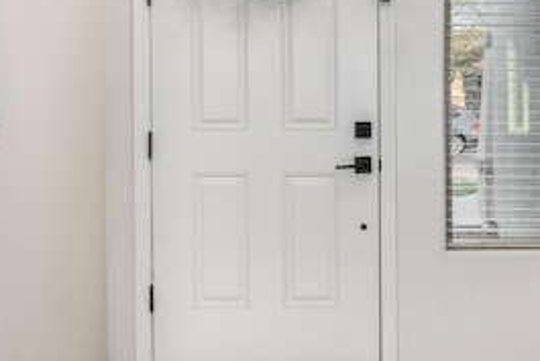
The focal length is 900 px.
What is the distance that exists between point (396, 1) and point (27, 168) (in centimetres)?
157

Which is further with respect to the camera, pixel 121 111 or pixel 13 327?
pixel 121 111

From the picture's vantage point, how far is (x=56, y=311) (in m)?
3.31

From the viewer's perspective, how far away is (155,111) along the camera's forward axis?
3.79 metres

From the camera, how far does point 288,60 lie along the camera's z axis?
369 cm

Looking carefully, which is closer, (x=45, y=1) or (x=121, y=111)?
(x=45, y=1)

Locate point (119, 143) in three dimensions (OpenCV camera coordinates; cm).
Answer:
(-61, -16, 382)

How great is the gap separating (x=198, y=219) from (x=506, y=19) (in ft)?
4.96

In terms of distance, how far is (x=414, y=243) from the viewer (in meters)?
3.68

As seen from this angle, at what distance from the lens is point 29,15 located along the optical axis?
120 inches

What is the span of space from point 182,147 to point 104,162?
1.03 ft

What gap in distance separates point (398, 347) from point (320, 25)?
1.36m

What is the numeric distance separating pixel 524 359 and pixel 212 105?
1.65 meters

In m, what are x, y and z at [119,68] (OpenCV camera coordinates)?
(-0.61, -0.46, 3.79)

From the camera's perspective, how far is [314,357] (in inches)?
149

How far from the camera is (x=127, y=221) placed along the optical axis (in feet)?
12.6

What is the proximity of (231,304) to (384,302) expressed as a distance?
626mm

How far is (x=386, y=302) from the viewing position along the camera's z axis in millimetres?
3706

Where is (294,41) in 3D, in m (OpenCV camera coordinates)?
(0.10, -0.57, 3.68)

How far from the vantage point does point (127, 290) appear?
3862mm
